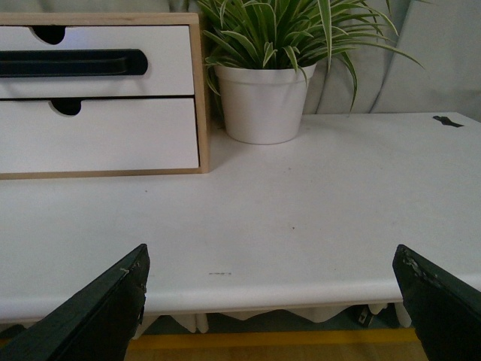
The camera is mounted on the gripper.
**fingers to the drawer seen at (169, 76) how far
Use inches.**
12.6

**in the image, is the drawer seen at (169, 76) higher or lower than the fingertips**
higher

